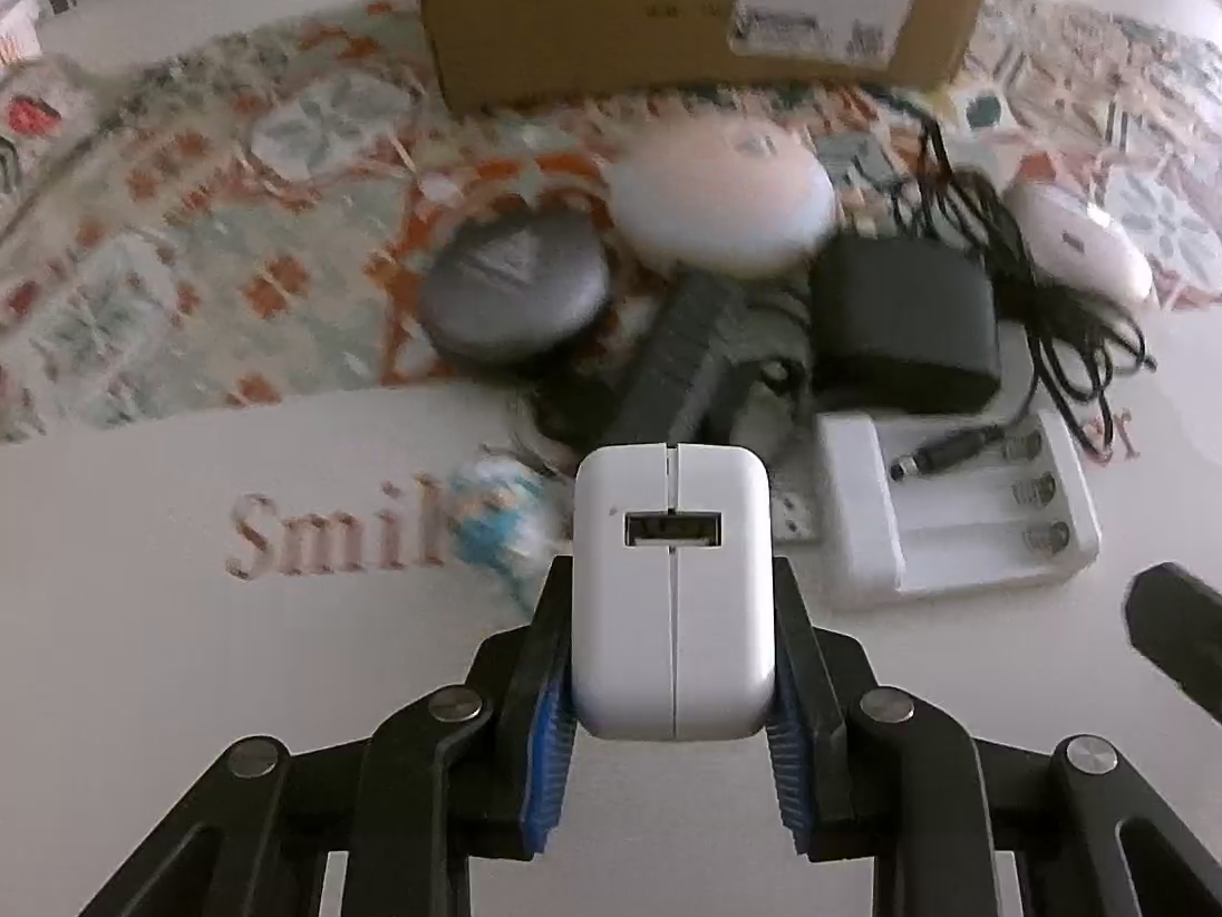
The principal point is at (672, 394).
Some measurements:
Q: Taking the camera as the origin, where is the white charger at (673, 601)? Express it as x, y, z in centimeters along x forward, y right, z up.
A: 8.9, 0.1, -2.6
